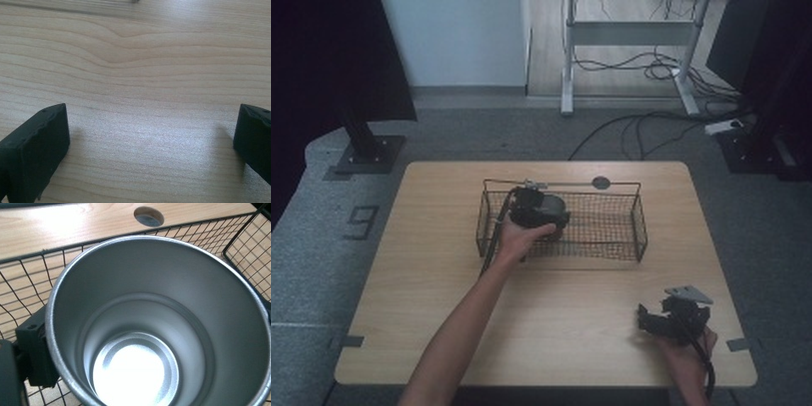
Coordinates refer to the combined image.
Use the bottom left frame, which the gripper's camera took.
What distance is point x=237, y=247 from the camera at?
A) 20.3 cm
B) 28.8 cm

B

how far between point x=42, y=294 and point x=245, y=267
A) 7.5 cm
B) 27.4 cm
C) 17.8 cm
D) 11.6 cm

B

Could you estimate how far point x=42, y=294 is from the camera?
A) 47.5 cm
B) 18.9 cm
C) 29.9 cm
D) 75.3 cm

B

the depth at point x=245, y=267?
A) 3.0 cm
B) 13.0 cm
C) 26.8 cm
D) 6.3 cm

C

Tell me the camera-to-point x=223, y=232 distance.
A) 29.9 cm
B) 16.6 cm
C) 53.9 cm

A

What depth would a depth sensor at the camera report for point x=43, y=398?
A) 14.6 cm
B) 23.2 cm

A

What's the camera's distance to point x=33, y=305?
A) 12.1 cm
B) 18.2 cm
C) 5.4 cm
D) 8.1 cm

B

